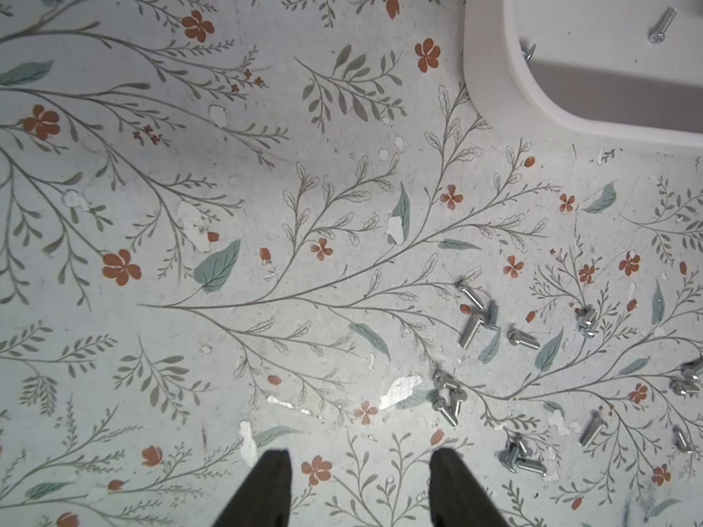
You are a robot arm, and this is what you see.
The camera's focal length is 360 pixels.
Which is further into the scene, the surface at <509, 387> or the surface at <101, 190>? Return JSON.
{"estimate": "surface at <509, 387>"}
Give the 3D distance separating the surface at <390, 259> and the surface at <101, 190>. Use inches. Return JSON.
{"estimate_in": 6.3}
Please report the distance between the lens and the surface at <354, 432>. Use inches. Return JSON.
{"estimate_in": 8.9}
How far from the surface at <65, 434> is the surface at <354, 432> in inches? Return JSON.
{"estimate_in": 6.3}
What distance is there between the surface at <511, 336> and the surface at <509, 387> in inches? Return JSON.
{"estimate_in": 1.4}
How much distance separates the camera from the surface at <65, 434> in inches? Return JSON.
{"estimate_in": 8.0}
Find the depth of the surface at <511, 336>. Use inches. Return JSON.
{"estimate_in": 9.1}
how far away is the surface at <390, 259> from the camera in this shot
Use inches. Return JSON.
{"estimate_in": 8.6}
